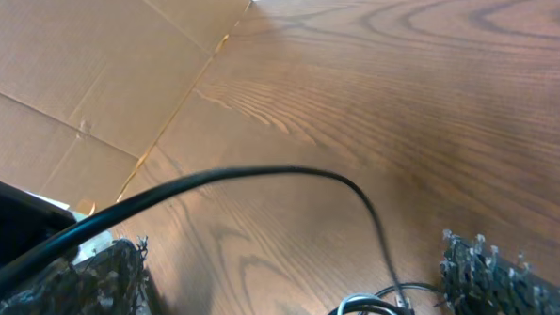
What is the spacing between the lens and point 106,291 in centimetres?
8.1

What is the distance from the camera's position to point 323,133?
1.598ft

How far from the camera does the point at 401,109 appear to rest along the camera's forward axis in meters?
0.410

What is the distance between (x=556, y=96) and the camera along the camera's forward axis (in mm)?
298

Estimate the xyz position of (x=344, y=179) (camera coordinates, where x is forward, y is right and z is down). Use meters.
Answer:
(0.415, 0.089, 0.029)

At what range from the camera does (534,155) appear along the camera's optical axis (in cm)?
28.8

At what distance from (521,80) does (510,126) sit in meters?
0.059

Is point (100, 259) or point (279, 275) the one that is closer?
point (100, 259)

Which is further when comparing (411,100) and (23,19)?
(23,19)

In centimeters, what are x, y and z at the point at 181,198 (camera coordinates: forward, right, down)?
(67.8, -21.8, 9.2)

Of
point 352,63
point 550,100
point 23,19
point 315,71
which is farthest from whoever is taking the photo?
point 23,19

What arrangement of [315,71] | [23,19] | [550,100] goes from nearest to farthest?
[550,100] < [315,71] < [23,19]

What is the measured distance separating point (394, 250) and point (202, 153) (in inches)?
19.52

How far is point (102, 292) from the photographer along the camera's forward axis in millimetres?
79

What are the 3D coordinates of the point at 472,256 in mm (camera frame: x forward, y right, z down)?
(80, 51, 26)

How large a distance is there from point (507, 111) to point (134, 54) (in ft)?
2.764

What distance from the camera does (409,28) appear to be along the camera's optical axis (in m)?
0.469

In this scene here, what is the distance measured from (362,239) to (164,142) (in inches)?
27.14

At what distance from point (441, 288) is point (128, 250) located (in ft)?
0.976

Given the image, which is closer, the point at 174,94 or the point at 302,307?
the point at 302,307

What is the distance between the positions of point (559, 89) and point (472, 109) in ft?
0.252

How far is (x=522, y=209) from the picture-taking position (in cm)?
27.5

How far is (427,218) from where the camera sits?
1.066 ft
